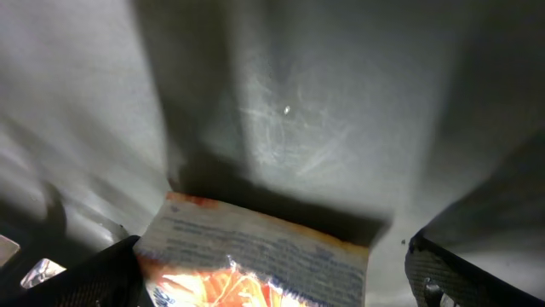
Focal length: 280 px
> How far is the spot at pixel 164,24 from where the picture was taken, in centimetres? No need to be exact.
That's 6 centimetres.
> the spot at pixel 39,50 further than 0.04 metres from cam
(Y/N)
Y.
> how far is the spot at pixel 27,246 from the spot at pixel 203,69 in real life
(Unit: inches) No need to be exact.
roughly 5 inches
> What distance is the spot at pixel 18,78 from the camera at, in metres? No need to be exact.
It's about 0.09 metres away.
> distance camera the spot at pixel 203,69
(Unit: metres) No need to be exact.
About 0.07 metres from the camera.
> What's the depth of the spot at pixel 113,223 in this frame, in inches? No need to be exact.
About 5 inches.
